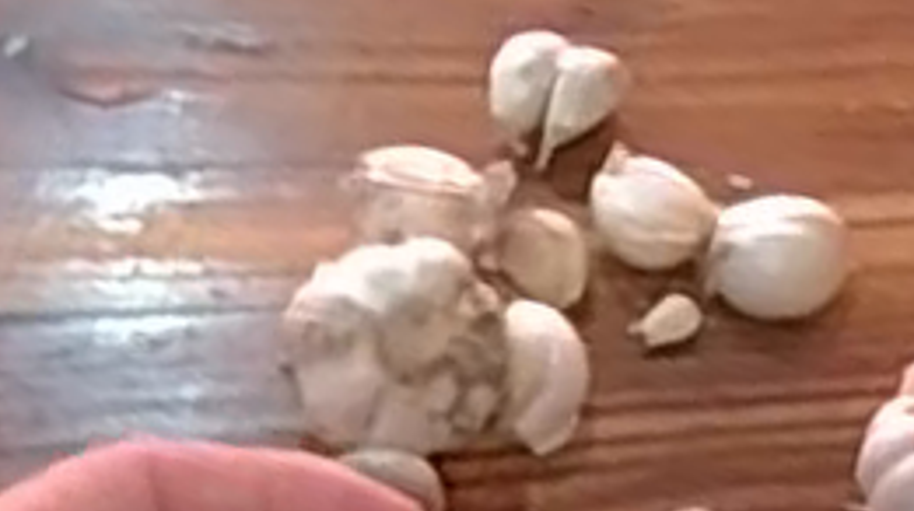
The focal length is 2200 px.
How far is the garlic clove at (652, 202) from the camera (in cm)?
55.8
